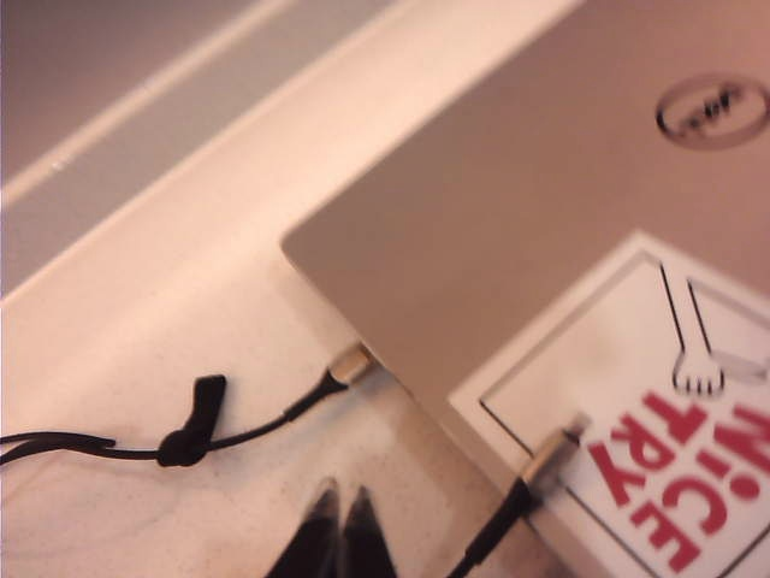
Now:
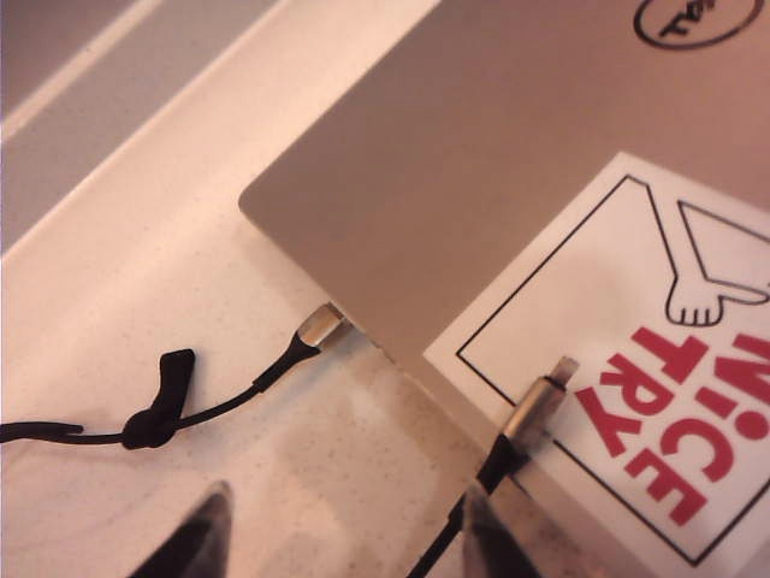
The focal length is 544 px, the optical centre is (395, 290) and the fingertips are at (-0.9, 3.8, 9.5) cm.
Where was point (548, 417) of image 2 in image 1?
[562, 466]
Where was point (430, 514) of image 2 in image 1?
[444, 549]
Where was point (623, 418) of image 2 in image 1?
[630, 472]
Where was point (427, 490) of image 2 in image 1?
[442, 526]
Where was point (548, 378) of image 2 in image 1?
[565, 432]
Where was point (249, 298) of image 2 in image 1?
[281, 331]
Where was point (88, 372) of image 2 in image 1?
[120, 390]
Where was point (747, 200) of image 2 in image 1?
[750, 284]
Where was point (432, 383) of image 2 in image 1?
[456, 427]
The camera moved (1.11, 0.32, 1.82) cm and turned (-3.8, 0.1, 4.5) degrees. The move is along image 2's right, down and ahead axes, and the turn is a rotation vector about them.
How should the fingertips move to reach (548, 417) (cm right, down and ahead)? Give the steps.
Same point in image 1: (562, 466)
Lens distortion: small
Corrected for the turn = (562, 466) rotated by (3.8, -0.1, -4.5) degrees = (570, 414)
Disparity in x = 570 − 548 = 22 px
Pixels from centre = 570 − 395 = 175 px
Depth = (focal length × move right − pixels from centre × move ahead) / disparity = (544 × 1.11 − 175 × 1.82) / 22 = (603.84 − 318.5) / 22 = 285.34 / 22 = 13.0 cm
Right of the camera = (x − centre x) × depth / focal length = (548 − 395) × 13.0 / 544 = 3.7 cm
Down from the camera = (y − centre y) × depth / focal length = (417 − 290) × 13.0 / 544 = 3.0 cm
From the fingertips = (right, down, depth) − fingertips = (3.7, 3.0, 13.0) − (-0.9, 3.8, 9.5) = (4.6, -0.8, 3.5) cm
Would the fingertips close on that exact spot? no
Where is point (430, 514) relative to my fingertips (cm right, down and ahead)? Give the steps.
Same point in image 1: (444, 549)
Lens distortion: small
Corrected for the turn = (444, 549) rotated by (3.8, -0.1, -4.5) degrees = (460, 502)
Disparity in x = 460 − 430 = 30 px
Pixels from centre = 460 − 395 = 65 px
Depth = (focal length × move right − pixels from centre × move ahead) / disparity = (544 × 1.11 − 65 × 1.82) / 30 = (603.84 − 118.3) / 30 = 485.54 / 30 = 16.2 cm
Right of the camera = (x − centre x) × depth / focal length = (430 − 395) × 16.2 / 544 = 1.0 cm
Down from the camera = (y − centre y) × depth / focal length = (514 − 290) × 16.2 / 544 = 6.7 cm
From the fingertips = (right, down, depth) − fingertips = (1.0, 6.7, 16.2) − (-0.9, 3.8, 9.5) = (1.9, 2.9, 6.7) cm
Would the fingertips close on that exact spot? no
